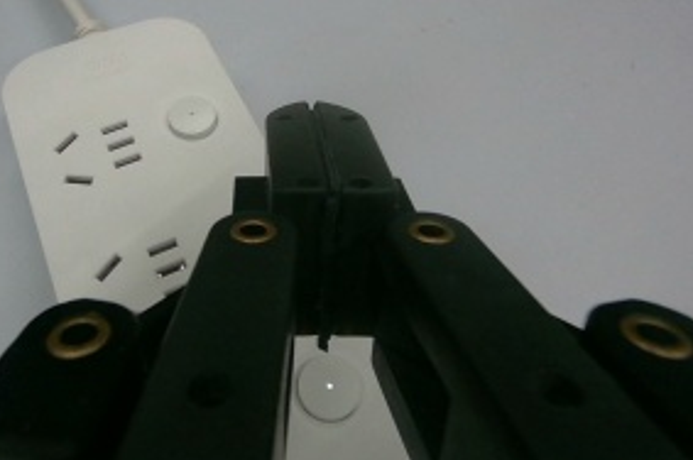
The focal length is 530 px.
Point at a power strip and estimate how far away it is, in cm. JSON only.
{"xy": [135, 130], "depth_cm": 16.0}
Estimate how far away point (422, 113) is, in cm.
20.5
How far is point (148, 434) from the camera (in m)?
0.047
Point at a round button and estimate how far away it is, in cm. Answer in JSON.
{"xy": [329, 385], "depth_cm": 12.3}
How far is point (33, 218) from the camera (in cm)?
17.5
